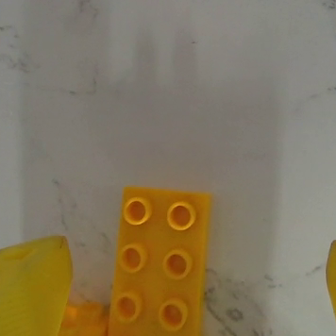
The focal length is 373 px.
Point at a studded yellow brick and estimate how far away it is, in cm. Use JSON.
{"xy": [155, 262], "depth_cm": 12.6}
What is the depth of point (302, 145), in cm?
13.3
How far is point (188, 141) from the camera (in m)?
0.143
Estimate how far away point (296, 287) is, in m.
0.126
